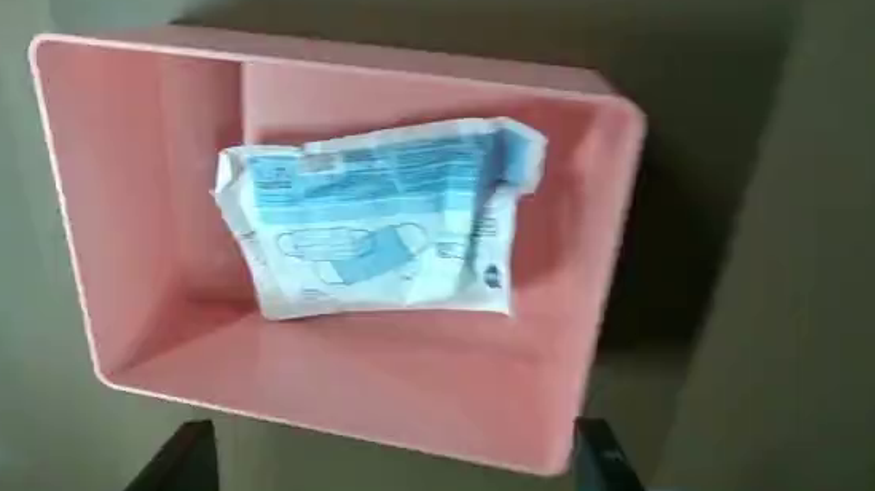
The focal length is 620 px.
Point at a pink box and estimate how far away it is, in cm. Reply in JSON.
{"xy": [142, 106], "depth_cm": 41.7}
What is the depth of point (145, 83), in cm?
41.5
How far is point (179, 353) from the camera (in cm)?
45.4
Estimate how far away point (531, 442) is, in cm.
39.9
